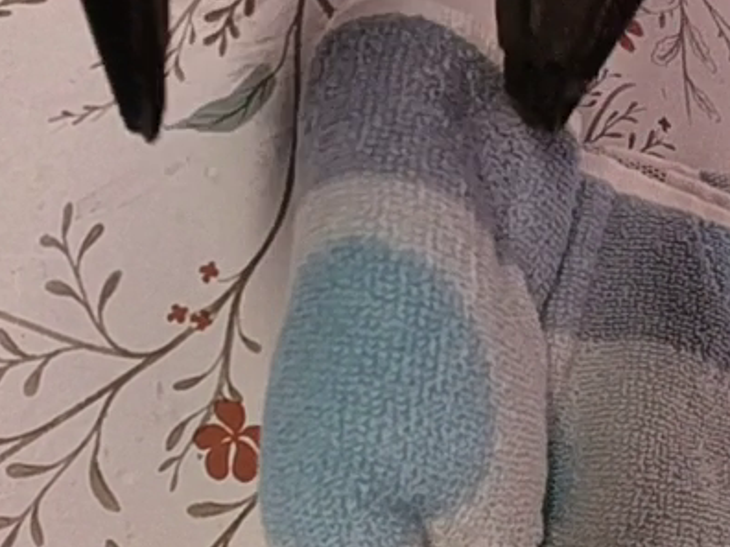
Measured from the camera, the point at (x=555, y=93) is 8.9 centimetres away.
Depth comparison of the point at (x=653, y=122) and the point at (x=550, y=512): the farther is the point at (x=653, y=122).
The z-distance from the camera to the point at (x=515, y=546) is 8.7 centimetres.
